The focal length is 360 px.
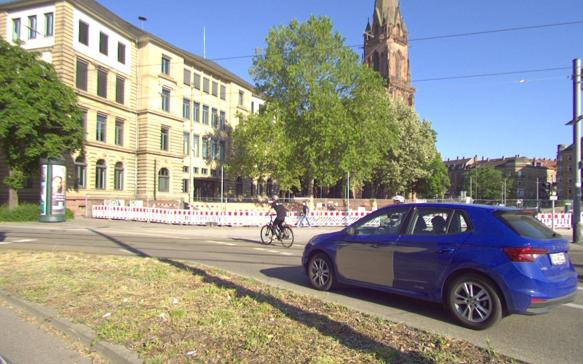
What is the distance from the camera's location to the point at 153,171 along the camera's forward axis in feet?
137

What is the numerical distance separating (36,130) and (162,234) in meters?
17.3

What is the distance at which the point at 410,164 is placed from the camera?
4439 centimetres

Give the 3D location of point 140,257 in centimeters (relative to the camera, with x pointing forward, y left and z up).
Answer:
(1012, 417, -204)

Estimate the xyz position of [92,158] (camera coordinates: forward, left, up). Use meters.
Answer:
(36.60, 19.55, 2.26)

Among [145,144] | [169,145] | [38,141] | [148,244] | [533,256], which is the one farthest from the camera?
[169,145]

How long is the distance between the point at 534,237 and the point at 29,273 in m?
8.08

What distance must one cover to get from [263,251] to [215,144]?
4311cm

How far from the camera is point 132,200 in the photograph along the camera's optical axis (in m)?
37.1

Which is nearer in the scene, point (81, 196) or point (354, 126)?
point (81, 196)

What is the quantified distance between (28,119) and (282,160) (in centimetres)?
2060

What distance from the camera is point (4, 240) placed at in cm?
1449

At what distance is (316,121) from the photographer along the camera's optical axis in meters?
34.5

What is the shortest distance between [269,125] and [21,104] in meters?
20.0

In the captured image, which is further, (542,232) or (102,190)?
(102,190)

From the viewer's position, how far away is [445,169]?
68.4m

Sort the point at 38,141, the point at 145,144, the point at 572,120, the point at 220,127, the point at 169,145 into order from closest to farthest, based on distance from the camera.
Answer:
the point at 572,120 < the point at 38,141 < the point at 145,144 < the point at 169,145 < the point at 220,127

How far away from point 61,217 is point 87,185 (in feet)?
33.5

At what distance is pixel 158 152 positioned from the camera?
140 ft

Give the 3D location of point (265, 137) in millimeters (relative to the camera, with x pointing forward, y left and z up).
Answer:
(37421, 2687, 4442)

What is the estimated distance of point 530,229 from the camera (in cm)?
377

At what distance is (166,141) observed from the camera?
153 ft

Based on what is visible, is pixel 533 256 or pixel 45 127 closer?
pixel 533 256
